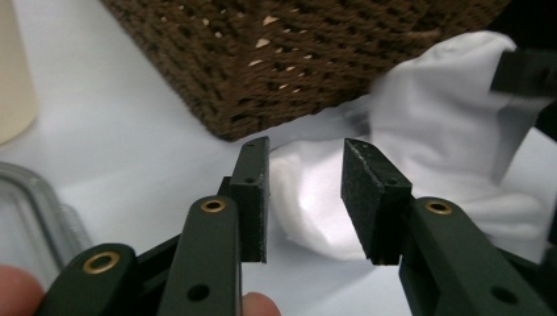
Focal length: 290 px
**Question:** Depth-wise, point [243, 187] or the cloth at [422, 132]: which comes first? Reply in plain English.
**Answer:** Between point [243, 187] and the cloth at [422, 132], the lens is nearest to point [243, 187].

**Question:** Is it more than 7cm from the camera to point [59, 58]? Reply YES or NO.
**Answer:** YES.

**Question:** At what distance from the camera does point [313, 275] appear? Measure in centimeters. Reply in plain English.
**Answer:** The depth of point [313, 275] is 13cm.

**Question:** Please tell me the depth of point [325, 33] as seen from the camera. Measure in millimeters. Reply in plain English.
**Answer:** Point [325, 33] is at a depth of 154mm.

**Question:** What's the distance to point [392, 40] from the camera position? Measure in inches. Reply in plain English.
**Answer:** Along the camera's viewing axis, point [392, 40] is 8in out.

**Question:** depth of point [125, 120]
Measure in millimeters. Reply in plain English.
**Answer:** Point [125, 120] is at a depth of 157mm.

